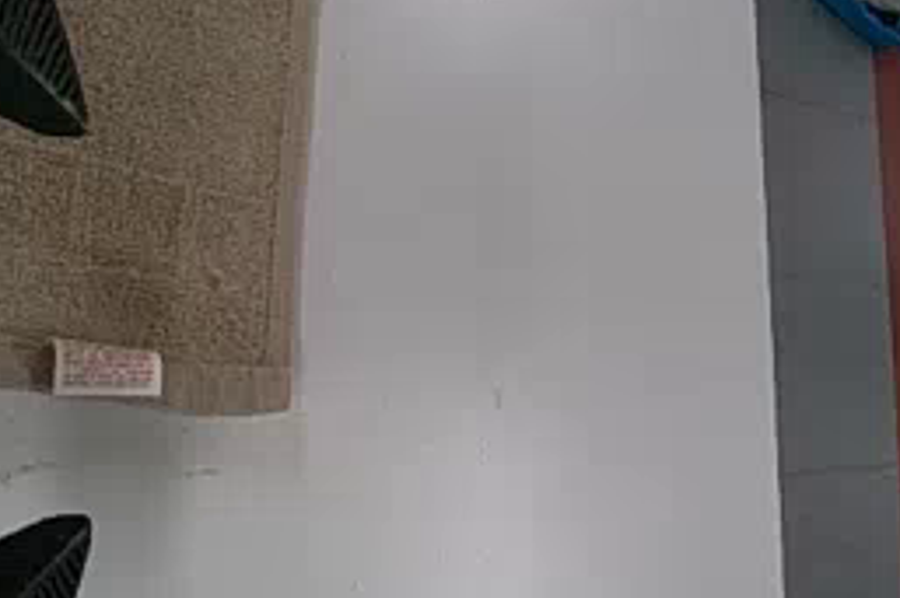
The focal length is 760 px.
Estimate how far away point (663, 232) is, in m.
0.33
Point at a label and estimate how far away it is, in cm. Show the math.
Position in the image: (96, 368)
Edges: (54, 368), (162, 368)
Apparent span = 162 - 54 = 108 px
Actual span ≈ 2.7 cm
Depth = focal length · actual span / apparent span = 760 · 2.7 / 108 = 19.0 cm
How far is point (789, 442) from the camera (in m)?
1.61
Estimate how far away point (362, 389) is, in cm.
26.1
